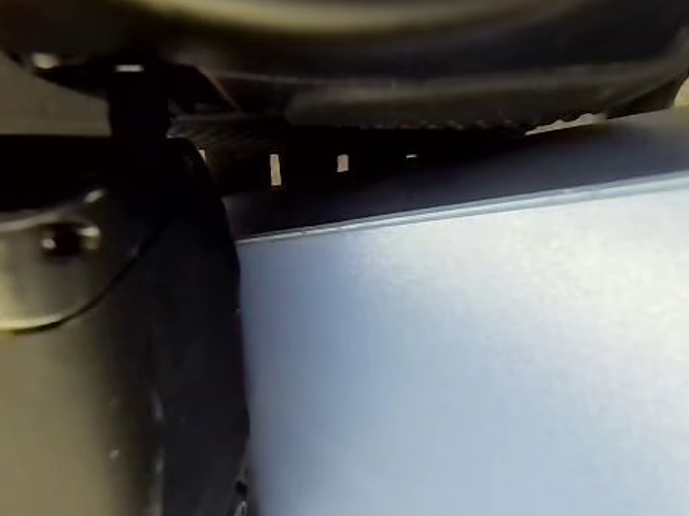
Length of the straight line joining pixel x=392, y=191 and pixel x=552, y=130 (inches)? 1.1 inches
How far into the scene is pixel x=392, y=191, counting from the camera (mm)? 71 millimeters
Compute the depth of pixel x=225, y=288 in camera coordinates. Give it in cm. 6.5 centimeters
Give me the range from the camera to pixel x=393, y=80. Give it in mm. 54 millimeters
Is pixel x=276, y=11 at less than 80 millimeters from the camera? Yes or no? yes
